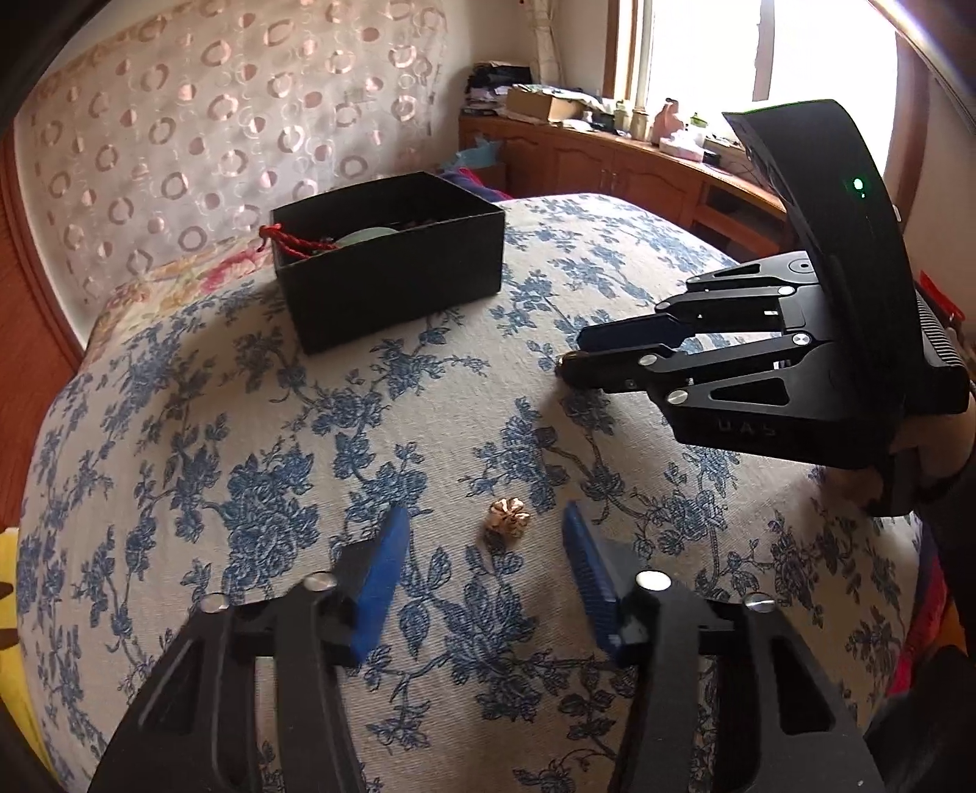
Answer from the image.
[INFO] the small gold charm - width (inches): 0.6
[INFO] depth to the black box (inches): 7.0
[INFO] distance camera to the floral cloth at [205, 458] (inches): 5.7
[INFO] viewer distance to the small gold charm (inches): 5.1
